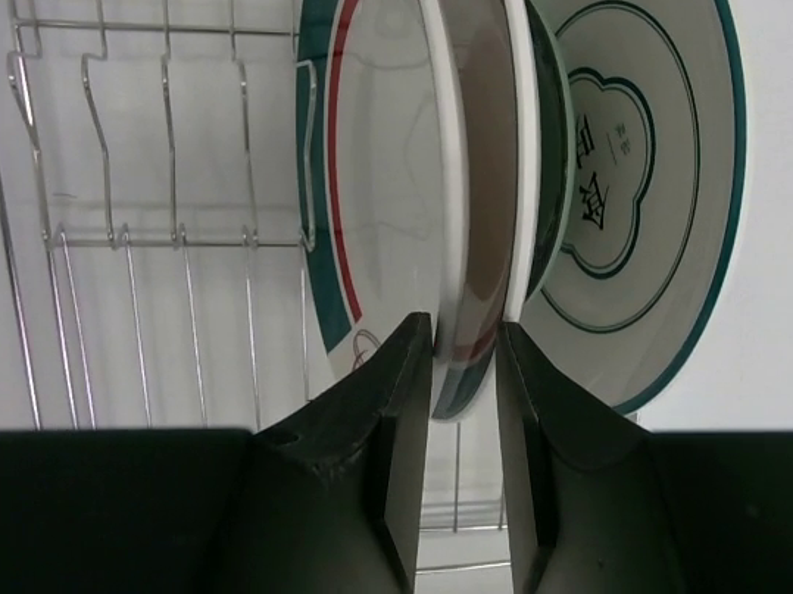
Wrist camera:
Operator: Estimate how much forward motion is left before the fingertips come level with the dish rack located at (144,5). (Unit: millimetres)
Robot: about 207 millimetres
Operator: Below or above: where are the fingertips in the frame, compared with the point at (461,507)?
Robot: above
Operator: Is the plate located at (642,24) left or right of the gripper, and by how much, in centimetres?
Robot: right by 5.9 centimetres
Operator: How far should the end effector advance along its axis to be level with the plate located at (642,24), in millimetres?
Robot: about 92 millimetres
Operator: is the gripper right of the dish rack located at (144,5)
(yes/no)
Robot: yes
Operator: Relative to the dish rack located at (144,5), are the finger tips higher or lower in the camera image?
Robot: lower
